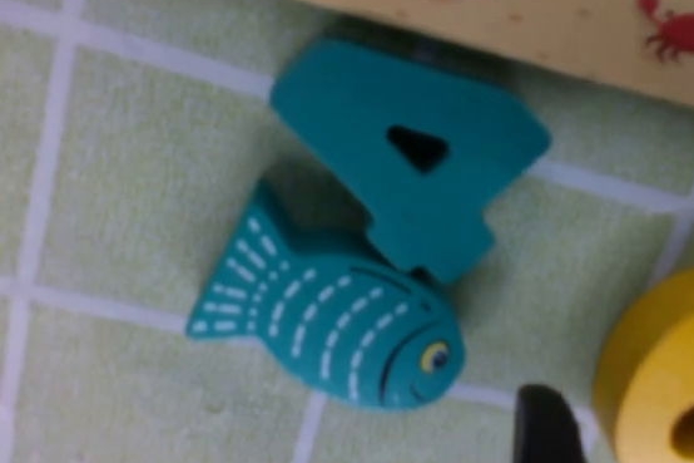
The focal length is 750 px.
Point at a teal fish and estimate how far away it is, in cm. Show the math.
Pixel: (332, 318)
Endpoints: (220, 255), (455, 377)
Span in pixels = √((455 − 220)² + (377 − 255)²) = 265 px
True span ≈ 4.8 cm
Depth = focal length × true span / span in pixels = 750 × 4.8 / 265 = 13.6 cm
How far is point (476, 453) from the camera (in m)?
0.164
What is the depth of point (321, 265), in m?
0.130
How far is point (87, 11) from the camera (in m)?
0.125
